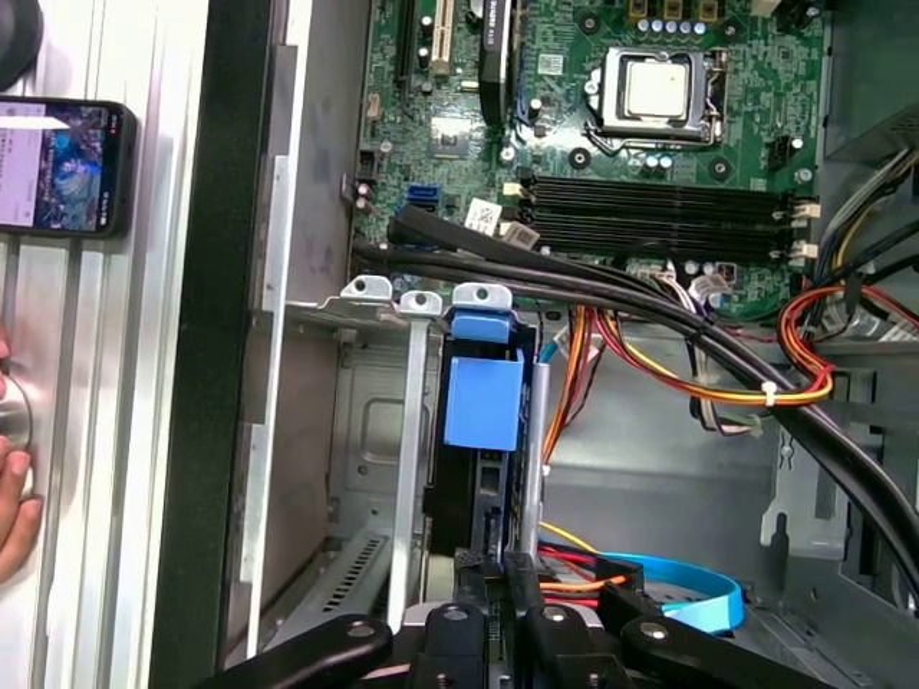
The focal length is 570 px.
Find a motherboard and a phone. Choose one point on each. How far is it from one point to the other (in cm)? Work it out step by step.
Motherboard: at (646, 142), depth ≈ 30.5 cm
Phone: at (59, 164), depth ≈ 32.9 cm
Difference across the image ≈ 33.6 cm
Depth difference = 32.9 - 30.5 = 2.4 cm
Distance = sqrt(difference across the image^2 + depth difference^2) = sqrt(33.6^2 + 2.4^2) = 33.7 cm
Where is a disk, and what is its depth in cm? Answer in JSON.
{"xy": [483, 409], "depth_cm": 16.6}
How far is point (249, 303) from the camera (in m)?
0.156
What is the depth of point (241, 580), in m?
0.158
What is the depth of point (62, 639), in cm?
33.4
